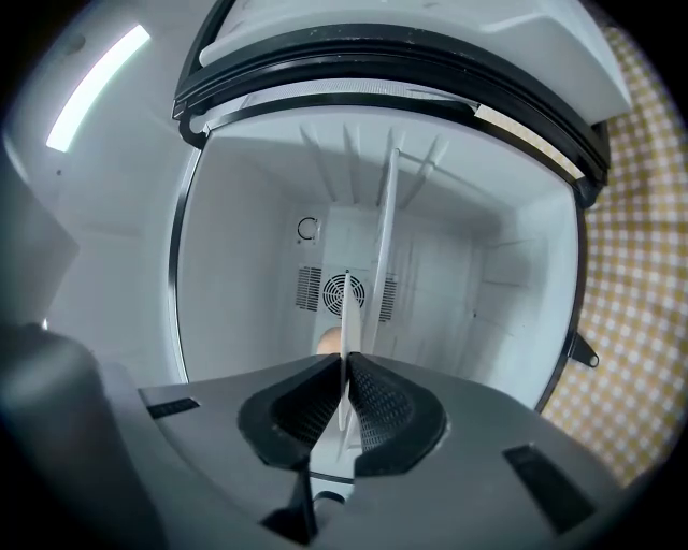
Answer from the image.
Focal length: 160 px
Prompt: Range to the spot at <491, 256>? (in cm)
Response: Depth: 22.2 cm.

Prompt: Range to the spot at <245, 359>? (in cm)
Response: Depth: 22.1 cm.

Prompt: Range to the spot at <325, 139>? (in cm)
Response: Depth: 12.8 cm.

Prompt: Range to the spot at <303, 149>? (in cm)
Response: Depth: 14.5 cm.

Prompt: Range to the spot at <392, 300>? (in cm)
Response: Depth: 30.3 cm.

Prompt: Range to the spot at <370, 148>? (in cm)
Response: Depth: 13.5 cm.

